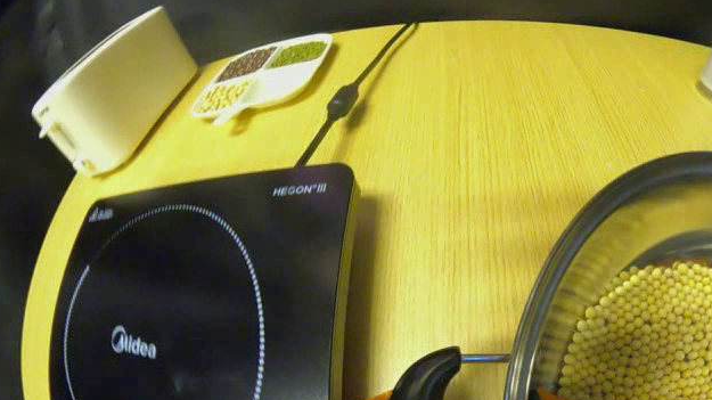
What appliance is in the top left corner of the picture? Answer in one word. Toaster
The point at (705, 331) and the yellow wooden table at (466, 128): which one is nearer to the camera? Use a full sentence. Depth-wise, of the point at (705, 331) and the yellow wooden table at (466, 128), the nearer is the point at (705, 331).
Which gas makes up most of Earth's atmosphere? Nitrogen
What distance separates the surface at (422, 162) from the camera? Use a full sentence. The camera is separated from the surface at (422, 162) by 26.0 cm.
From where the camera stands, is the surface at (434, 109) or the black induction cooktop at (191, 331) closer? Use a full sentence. In the depth comparison of the surface at (434, 109) and the black induction cooktop at (191, 331), the closer one is the black induction cooktop at (191, 331).
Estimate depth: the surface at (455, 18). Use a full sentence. Relative to the camera, the surface at (455, 18) sits at a depth of 39.6 cm.
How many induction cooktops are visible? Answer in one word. One
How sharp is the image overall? Slightly blurry and grainy
